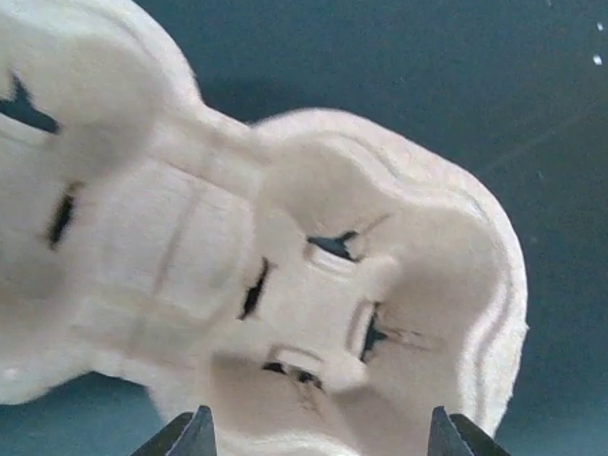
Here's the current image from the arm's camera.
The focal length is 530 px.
The distance of the carrier at (290,295) from pixel (536,192) is about 12 centimeters.
The camera sees the carrier at (290,295) at a depth of 18 centimeters.
Between pixel (536,192) and pixel (56,161), the object deeper in the scene is pixel (536,192).
Out of pixel (515,203) and pixel (144,79), the one further from the camera is pixel (515,203).
From the lens, pixel (451,229) is about 17 centimeters away.
Between pixel (551,421) and pixel (23,418), the one closer to the camera is pixel (23,418).
